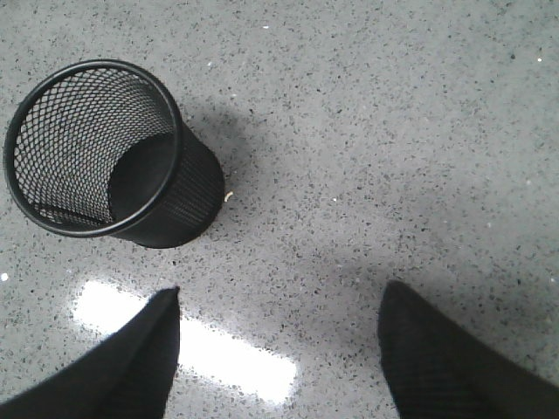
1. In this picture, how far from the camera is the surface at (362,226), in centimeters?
roughly 27.8 centimeters
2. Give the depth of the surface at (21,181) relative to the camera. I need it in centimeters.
roughly 22.1 centimeters
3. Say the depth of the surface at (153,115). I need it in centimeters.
roughly 26.6 centimeters
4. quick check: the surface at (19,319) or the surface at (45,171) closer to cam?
the surface at (45,171)
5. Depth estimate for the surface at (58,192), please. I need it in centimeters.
roughly 23.8 centimeters
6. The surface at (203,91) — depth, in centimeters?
roughly 31.1 centimeters
